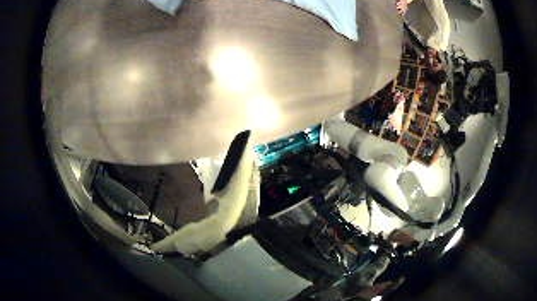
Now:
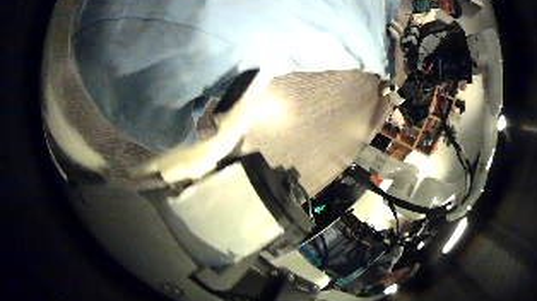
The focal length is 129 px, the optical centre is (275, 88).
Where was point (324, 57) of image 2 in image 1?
out of view
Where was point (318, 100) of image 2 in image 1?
[251, 13]
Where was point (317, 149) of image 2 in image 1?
[257, 60]
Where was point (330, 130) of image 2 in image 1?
[270, 47]
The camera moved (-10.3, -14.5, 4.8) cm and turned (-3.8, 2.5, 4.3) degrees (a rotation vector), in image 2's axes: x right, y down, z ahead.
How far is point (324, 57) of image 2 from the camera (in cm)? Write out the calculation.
In image 1: out of view, so can't triangulate
Depth ≈ 10.8 cm
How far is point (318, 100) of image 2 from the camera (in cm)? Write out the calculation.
In image 1: (251, 13)
Lens distortion: too large to triangulate
Depth ≈ 13.4 cm
